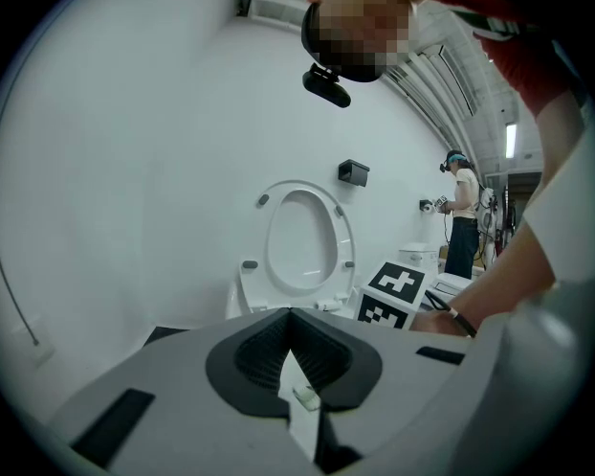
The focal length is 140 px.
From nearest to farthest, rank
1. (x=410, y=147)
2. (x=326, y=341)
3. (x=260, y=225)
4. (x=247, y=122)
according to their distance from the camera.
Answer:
1. (x=326, y=341)
2. (x=260, y=225)
3. (x=247, y=122)
4. (x=410, y=147)

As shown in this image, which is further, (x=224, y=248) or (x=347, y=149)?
(x=347, y=149)

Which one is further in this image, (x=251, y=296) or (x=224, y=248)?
(x=224, y=248)

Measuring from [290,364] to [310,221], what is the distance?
0.417 m

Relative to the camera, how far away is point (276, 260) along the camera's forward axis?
395mm

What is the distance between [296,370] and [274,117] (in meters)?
1.092

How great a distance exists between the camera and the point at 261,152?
664 mm

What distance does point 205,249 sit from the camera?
2.001ft

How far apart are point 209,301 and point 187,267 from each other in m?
0.201

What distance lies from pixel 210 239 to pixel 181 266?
0.202 meters

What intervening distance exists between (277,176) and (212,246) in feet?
1.555

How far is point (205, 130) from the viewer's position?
546mm

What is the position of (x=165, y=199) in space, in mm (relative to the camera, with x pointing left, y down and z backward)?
(616, -178, -516)

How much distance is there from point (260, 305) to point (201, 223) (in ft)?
1.618

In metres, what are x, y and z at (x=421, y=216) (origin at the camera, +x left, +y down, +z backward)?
(-1.320, -0.221, -1.264)

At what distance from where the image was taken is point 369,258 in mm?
979

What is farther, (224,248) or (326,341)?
(224,248)

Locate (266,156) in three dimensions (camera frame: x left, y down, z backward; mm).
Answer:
(159, -420, -675)

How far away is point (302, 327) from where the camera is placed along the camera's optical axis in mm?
88

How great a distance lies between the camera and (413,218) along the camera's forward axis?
1.201 meters

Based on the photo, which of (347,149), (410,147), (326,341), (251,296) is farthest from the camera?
(410,147)

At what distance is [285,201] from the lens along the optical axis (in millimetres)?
438

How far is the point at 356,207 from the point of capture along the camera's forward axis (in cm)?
90.4
